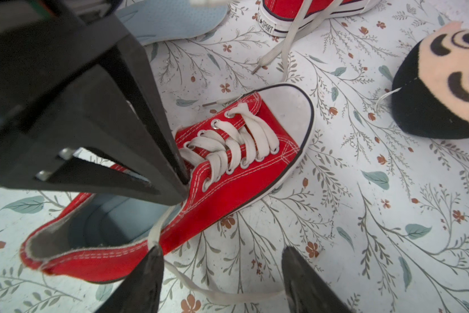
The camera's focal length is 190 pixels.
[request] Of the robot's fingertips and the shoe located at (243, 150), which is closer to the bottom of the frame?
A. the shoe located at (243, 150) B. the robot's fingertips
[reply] B.
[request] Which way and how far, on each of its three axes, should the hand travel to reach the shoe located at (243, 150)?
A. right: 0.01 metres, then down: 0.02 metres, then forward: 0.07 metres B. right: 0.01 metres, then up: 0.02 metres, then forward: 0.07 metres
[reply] B.
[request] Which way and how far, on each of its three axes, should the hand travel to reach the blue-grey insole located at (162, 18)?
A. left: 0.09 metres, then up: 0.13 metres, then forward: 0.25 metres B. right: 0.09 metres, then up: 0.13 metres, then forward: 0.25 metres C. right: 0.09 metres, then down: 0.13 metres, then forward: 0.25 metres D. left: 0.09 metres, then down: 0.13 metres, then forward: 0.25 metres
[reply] A.
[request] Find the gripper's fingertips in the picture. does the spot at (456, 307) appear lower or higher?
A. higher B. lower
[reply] B.
